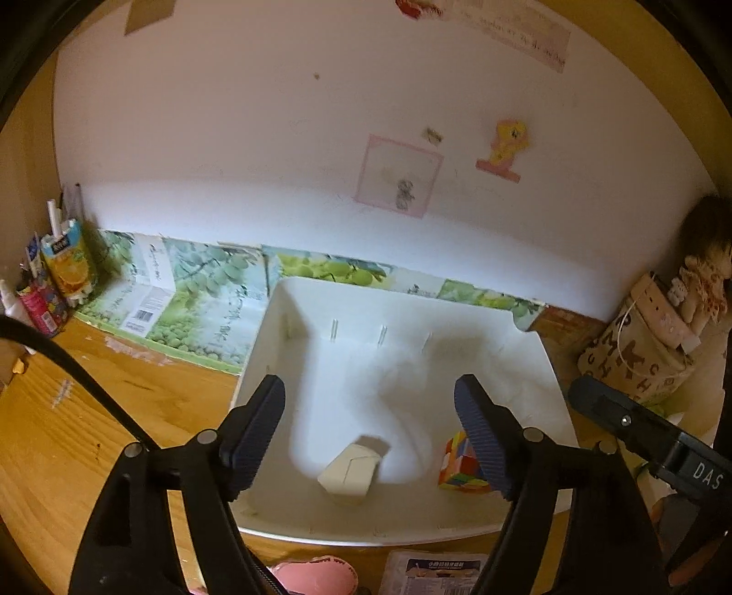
The camera sees the multicoloured puzzle cube located at (460, 462) at a depth of 0.206 metres.
The camera sees the white plastic bin located at (545, 380) at a depth of 0.265 metres.
The camera sees the cream-white block located at (350, 472) at a depth of 0.211 metres.
The camera sees the spot at pixel (262, 98) at a depth of 0.191 metres.
The camera sees the spot at pixel (215, 449) at a depth of 0.064 metres.
The camera sees the spot at pixel (527, 100) at a depth of 0.174 metres.
Depth comparison of the spot at pixel (333, 273) and the spot at pixel (454, 446): the farther is the spot at pixel (333, 273).
